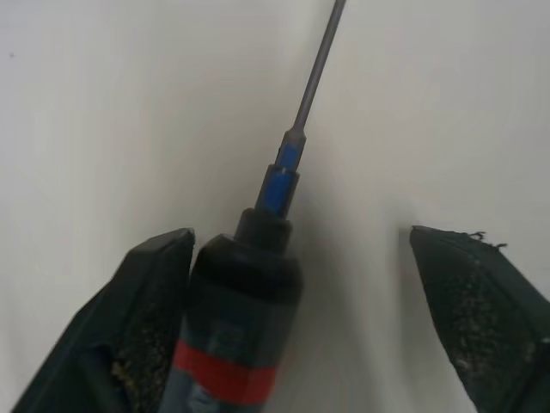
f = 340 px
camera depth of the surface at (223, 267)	87 mm
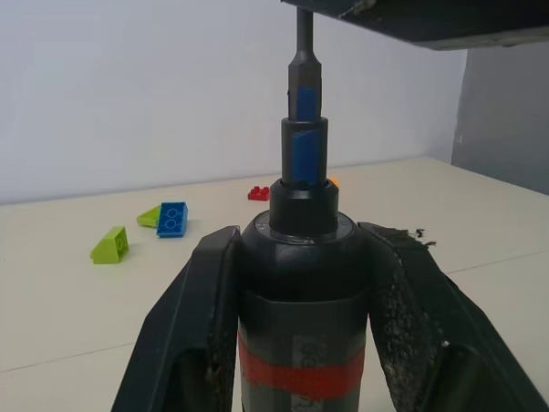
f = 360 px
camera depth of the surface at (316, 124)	79 mm
